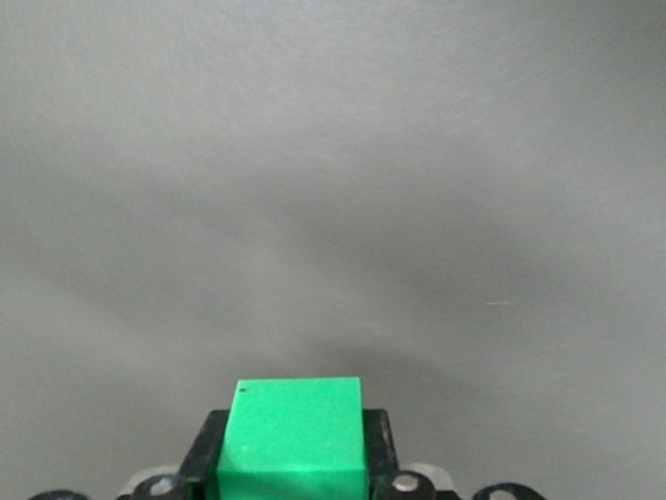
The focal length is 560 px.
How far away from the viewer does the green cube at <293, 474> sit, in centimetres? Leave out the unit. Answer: 12.6
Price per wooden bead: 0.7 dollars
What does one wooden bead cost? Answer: 0.7 dollars
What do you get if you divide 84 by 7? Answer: 84 divided by 7 is 12.
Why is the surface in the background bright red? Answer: The background surface isn't red; it's a plain grey.
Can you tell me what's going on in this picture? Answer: A black gripper at the bottom of the view is holding a green block in front of a plain grey surface.
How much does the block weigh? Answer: I can't tell from the photo.
